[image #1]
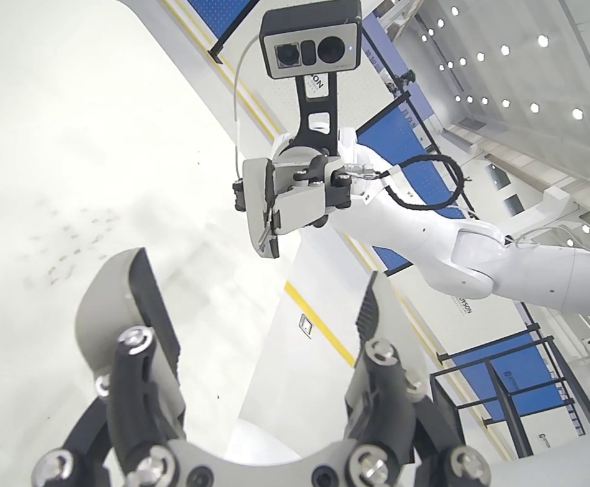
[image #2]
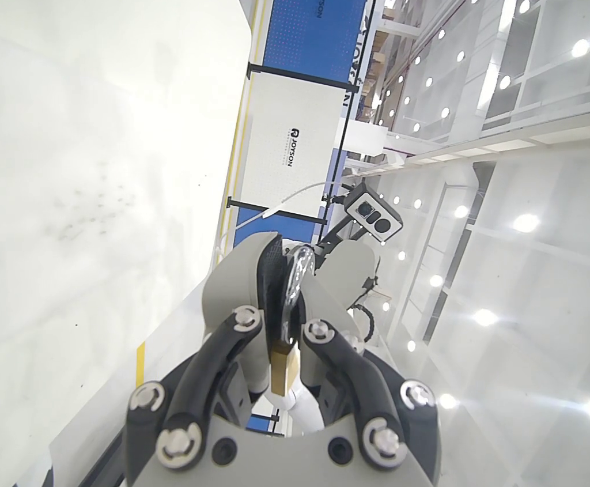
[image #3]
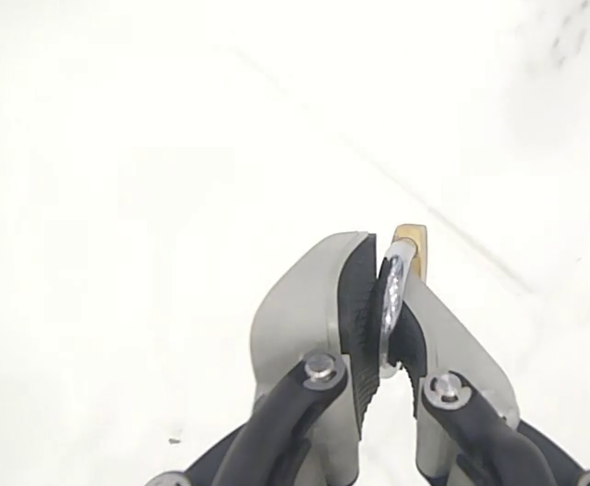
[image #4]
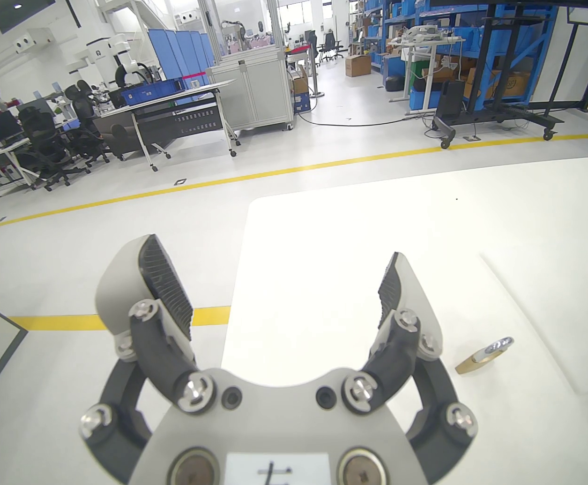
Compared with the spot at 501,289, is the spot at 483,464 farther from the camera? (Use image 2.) no
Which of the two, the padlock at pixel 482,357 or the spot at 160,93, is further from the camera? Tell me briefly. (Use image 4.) The spot at 160,93.
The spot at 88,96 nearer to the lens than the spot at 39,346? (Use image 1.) no
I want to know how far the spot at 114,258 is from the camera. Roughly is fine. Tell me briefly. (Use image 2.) Depth: 314 mm.
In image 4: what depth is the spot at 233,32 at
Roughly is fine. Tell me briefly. Roughly 2641 mm.
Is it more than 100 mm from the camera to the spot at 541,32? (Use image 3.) yes
